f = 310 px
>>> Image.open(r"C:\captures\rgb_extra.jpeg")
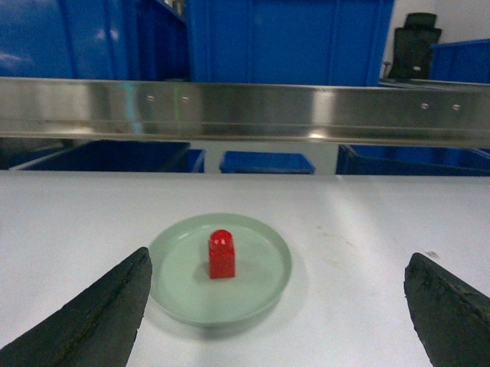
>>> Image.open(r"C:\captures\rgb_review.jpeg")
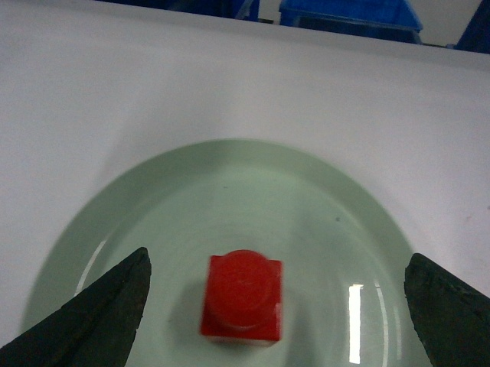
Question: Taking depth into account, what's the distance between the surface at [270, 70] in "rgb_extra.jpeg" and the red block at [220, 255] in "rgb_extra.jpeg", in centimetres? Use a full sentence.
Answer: Going straight from the surface at [270, 70] in "rgb_extra.jpeg" to the red block at [220, 255] in "rgb_extra.jpeg" covers 31.3cm.

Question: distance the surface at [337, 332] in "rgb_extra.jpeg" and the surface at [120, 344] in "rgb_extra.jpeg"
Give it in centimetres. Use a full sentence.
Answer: The distance from the surface at [337, 332] in "rgb_extra.jpeg" to the surface at [120, 344] in "rgb_extra.jpeg" is 27.9cm.

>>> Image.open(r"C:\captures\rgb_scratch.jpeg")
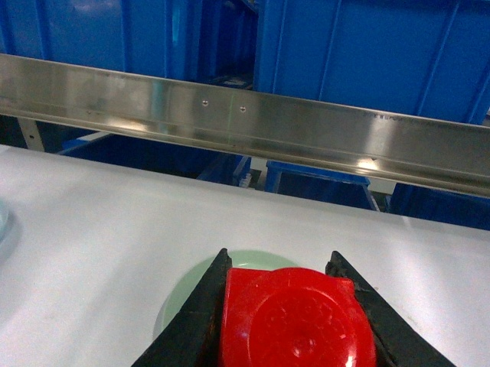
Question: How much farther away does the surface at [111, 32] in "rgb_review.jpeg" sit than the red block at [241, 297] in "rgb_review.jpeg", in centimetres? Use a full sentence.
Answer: Subtracting the depth of the red block at [241, 297] in "rgb_review.jpeg" from that of the surface at [111, 32] in "rgb_review.jpeg" gives 17.7cm.

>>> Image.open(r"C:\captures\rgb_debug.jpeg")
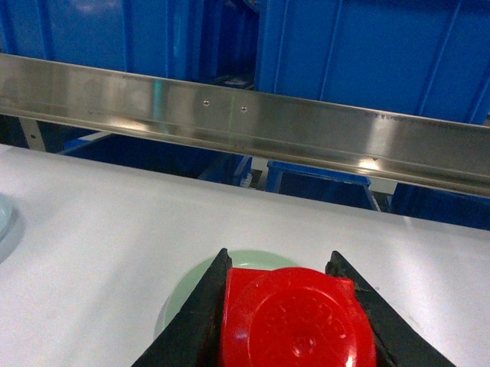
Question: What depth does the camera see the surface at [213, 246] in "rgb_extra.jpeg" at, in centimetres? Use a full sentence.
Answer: The camera sees the surface at [213, 246] in "rgb_extra.jpeg" at a depth of 34.0cm.

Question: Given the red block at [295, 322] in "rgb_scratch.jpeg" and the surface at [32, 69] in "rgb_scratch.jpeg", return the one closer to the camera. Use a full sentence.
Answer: Of the red block at [295, 322] in "rgb_scratch.jpeg" and the surface at [32, 69] in "rgb_scratch.jpeg", nearest the camera position is the red block at [295, 322] in "rgb_scratch.jpeg".

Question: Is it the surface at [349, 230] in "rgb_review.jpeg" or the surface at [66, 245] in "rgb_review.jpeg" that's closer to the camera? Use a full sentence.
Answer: Of the surface at [349, 230] in "rgb_review.jpeg" and the surface at [66, 245] in "rgb_review.jpeg", the shallower in depth is the surface at [66, 245] in "rgb_review.jpeg".

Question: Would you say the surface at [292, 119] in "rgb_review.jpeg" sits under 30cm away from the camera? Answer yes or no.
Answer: Yes

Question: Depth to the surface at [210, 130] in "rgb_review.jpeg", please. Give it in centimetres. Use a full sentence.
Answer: The photo places the surface at [210, 130] in "rgb_review.jpeg" at a depth of 21.3cm.

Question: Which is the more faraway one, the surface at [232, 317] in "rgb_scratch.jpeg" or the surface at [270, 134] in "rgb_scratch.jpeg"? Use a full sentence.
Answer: Between the surface at [232, 317] in "rgb_scratch.jpeg" and the surface at [270, 134] in "rgb_scratch.jpeg", the more distant from the lens is the surface at [270, 134] in "rgb_scratch.jpeg".

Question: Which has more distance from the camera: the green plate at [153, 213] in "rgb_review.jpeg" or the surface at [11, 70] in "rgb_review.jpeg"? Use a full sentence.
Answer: Checking the surface at [11, 70] in "rgb_review.jpeg" against the green plate at [153, 213] in "rgb_review.jpeg", the farther from the camera turns out to be the surface at [11, 70] in "rgb_review.jpeg".

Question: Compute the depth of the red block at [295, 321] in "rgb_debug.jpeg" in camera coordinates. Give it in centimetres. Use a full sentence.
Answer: The z-distance from the camera to the red block at [295, 321] in "rgb_debug.jpeg" is 6.4cm.

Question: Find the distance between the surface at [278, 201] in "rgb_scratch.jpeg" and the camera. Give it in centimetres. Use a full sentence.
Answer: The z-distance from the camera to the surface at [278, 201] in "rgb_scratch.jpeg" is 52.3cm.

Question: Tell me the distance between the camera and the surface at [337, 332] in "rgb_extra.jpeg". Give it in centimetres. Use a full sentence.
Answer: The distance from the camera to the surface at [337, 332] in "rgb_extra.jpeg" comes out to 30.7cm.

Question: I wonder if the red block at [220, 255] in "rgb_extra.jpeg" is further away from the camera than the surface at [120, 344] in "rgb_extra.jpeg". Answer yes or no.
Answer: Yes

